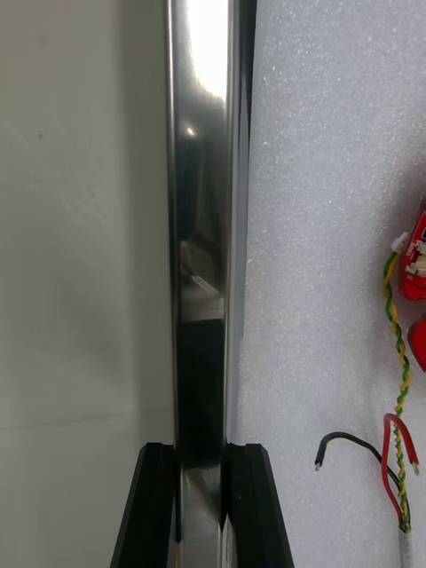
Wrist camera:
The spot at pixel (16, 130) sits 8 centimetres from the camera.
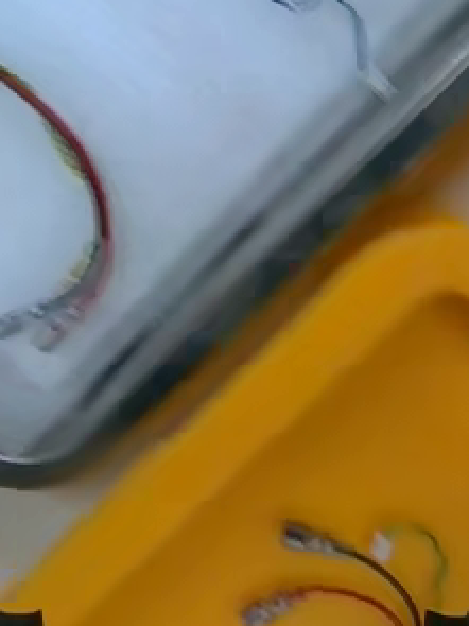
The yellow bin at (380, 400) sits 26 centimetres from the camera.
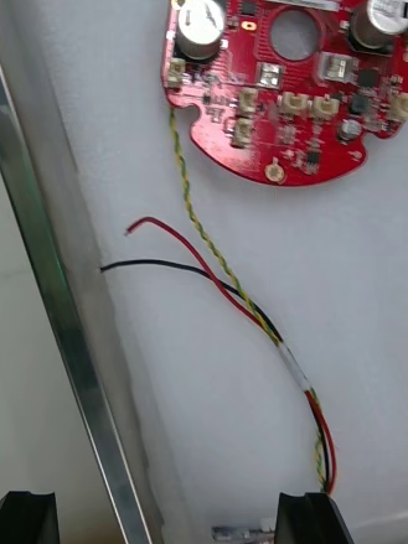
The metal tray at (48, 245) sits 17 centimetres from the camera.
